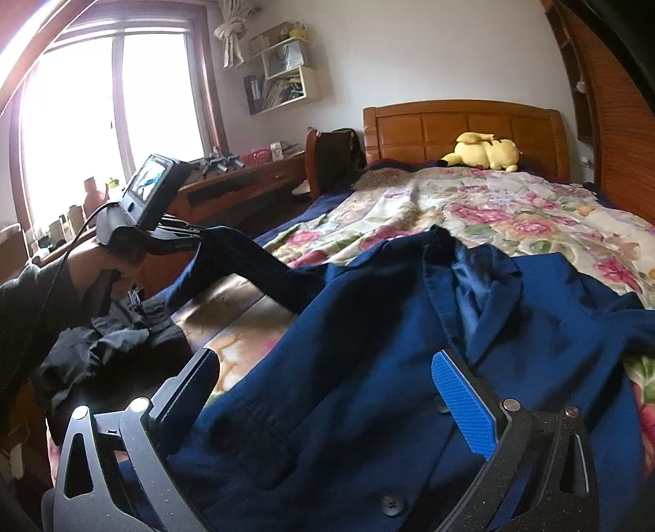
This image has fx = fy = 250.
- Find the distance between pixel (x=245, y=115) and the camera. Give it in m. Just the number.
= 1.629
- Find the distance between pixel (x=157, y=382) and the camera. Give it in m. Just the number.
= 0.292
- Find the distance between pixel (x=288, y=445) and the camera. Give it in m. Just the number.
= 0.190
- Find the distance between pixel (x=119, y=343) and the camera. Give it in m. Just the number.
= 0.271
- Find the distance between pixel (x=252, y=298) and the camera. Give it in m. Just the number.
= 0.471
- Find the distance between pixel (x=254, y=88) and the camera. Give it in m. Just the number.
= 1.534
